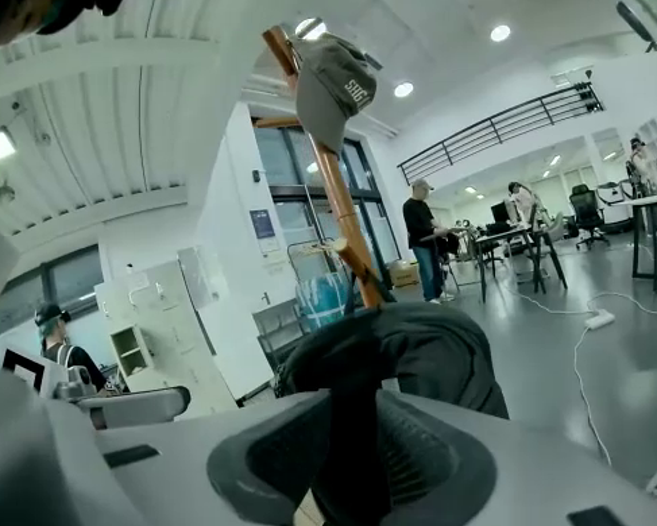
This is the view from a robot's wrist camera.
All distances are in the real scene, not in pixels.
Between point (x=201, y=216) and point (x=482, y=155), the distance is 6.22 m.
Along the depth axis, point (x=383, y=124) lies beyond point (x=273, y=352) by 3.03 m.
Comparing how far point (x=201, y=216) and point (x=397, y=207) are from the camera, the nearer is point (x=201, y=216).
